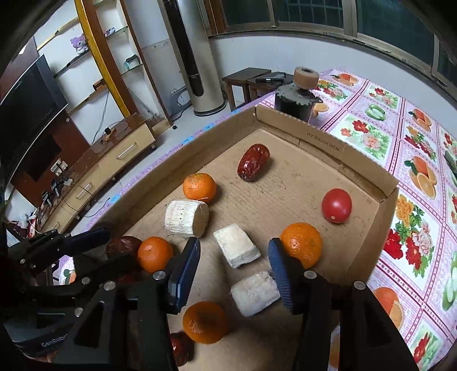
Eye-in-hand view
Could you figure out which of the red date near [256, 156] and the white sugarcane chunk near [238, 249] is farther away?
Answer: the red date
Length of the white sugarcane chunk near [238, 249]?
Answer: roughly 3.2 centimeters
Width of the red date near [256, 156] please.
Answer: roughly 2.3 centimeters
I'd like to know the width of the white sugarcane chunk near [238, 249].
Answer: roughly 2.2 centimeters
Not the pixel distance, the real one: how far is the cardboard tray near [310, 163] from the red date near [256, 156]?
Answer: roughly 6.9 centimeters
